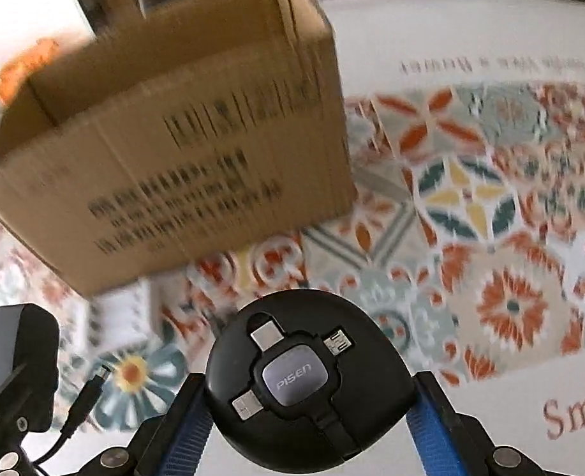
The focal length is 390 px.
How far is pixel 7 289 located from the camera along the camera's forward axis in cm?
33.6

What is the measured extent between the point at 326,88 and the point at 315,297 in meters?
0.132

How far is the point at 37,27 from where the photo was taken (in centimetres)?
119.9

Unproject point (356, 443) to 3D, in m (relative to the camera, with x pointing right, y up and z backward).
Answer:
(0.017, -0.055, -0.094)

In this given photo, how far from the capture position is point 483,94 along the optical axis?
36.5 cm

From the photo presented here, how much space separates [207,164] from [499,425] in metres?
0.234

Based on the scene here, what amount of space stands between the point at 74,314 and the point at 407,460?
0.937 feet

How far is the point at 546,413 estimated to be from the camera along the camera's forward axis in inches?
7.51

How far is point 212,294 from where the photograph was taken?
0.284 m

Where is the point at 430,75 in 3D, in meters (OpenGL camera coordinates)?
(0.151, 0.184, -0.395)

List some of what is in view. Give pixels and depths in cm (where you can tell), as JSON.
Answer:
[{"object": "round black PISEN cable reel", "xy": [304, 384]}, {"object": "flower-patterned runner", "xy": [527, 224], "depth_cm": 26.9}, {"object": "adapter", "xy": [4, 365], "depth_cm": 11.7}, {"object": "box", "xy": [177, 160], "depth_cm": 21.4}]

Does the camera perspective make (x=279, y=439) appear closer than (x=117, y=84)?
Yes

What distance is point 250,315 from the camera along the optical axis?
0.110 metres

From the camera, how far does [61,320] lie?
0.299 m

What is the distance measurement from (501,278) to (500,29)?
0.414m

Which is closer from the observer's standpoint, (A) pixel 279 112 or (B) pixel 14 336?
(B) pixel 14 336

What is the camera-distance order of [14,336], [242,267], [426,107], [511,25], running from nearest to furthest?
[14,336], [242,267], [426,107], [511,25]

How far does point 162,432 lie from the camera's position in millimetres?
82
